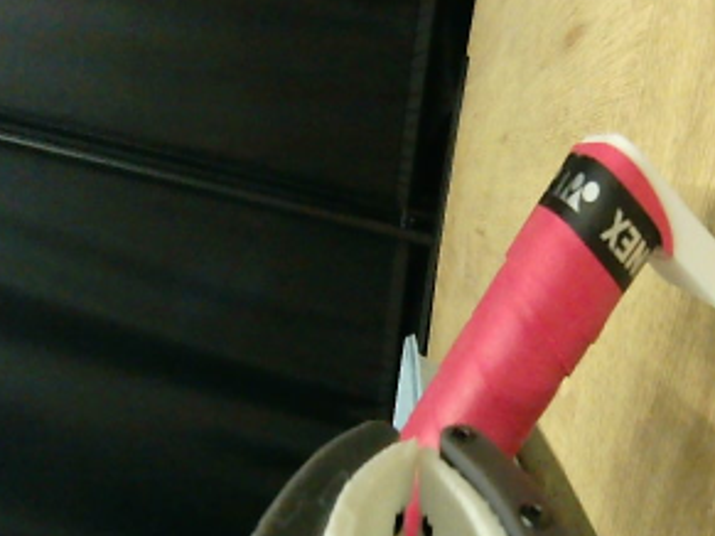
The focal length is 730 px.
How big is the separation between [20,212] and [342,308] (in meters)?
0.336

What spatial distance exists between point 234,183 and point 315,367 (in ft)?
0.689

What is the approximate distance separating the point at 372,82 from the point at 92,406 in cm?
44.4

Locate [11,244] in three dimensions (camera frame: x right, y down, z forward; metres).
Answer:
(-0.346, -0.021, 0.752)

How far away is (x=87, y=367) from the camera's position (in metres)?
0.734

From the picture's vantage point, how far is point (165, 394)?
732 millimetres

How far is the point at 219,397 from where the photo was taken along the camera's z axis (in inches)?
28.93

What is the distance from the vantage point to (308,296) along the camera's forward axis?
757 mm

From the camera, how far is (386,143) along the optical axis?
0.792 meters

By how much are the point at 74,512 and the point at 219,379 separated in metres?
0.186

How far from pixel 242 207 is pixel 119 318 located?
16.7 centimetres

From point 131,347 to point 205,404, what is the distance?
0.305 ft

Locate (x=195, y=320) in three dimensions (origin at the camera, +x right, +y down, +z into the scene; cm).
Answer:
(-16.5, 5.6, 74.7)

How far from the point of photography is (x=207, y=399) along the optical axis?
0.734 metres

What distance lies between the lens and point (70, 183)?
76.6 centimetres

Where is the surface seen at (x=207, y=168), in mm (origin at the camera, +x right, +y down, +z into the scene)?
(-156, -101, 776)

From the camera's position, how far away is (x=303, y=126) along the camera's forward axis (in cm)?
79.0

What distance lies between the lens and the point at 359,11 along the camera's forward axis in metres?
0.818
